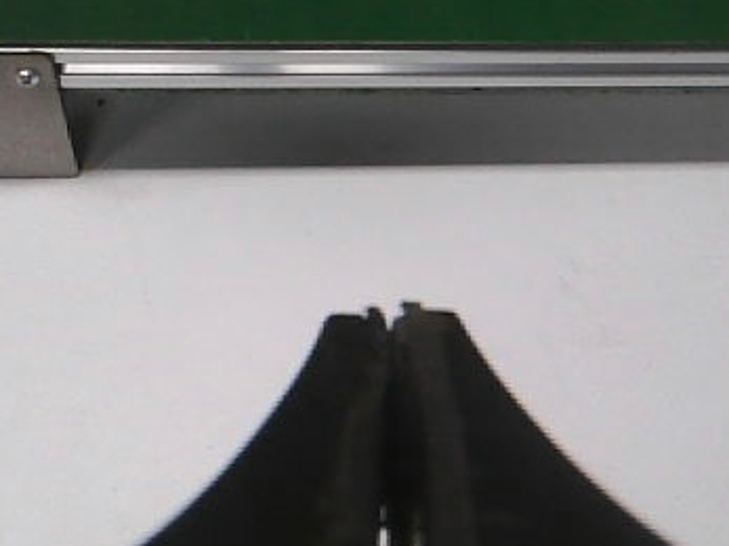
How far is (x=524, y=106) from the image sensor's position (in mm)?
424

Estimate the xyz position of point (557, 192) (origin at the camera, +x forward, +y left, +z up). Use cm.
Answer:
(40.3, -7.6, 3.2)

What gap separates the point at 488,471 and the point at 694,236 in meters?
0.336

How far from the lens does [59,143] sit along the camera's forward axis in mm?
369

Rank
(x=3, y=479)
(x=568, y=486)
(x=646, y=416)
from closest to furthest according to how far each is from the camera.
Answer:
(x=568, y=486)
(x=3, y=479)
(x=646, y=416)

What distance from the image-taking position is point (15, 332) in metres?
0.357

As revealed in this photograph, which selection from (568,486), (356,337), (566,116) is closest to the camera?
(568,486)

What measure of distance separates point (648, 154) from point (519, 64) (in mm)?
93

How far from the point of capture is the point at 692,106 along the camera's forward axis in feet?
1.417

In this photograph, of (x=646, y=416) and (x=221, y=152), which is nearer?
(x=646, y=416)

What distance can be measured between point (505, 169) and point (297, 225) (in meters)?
0.087

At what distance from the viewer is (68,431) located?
34.2cm

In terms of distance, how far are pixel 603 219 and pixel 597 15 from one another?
83 mm

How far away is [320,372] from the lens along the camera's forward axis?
0.107 meters

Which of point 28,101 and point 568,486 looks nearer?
point 568,486

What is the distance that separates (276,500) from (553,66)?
0.295 meters

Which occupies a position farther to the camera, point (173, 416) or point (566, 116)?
point (566, 116)

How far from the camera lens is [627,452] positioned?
0.354 metres

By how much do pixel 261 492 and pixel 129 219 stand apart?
311 mm

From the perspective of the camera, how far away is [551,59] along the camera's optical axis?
1.148ft

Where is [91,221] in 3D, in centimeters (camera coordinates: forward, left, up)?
(37.9, 10.0, 1.9)

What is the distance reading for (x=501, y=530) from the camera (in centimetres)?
7.7

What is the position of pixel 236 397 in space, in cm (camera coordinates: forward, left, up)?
(35.2, 4.2, -4.1)
